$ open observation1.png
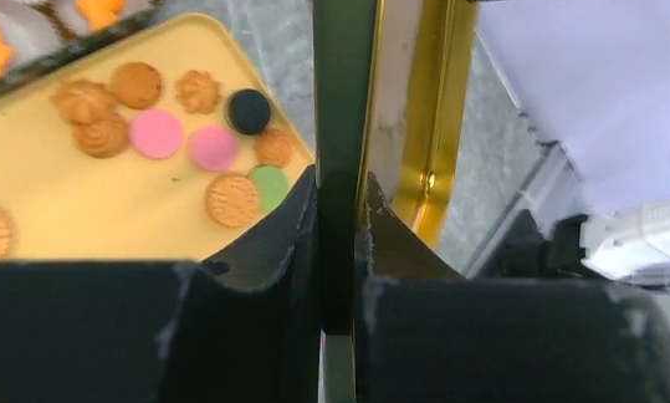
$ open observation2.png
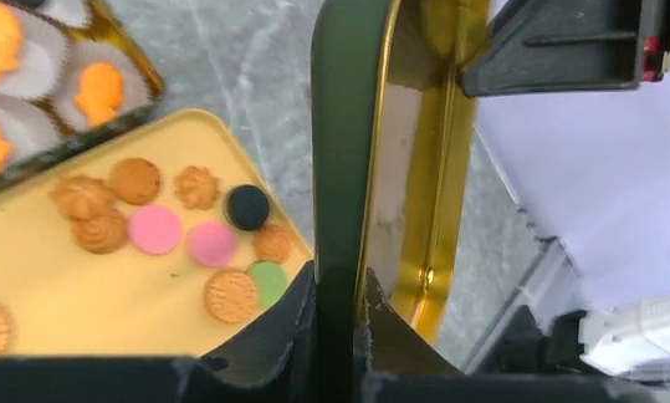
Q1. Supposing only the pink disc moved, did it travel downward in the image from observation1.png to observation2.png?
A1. Yes.

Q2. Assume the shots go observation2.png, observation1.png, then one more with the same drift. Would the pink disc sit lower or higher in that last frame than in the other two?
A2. Higher.

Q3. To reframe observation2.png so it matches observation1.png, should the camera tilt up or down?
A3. Down.

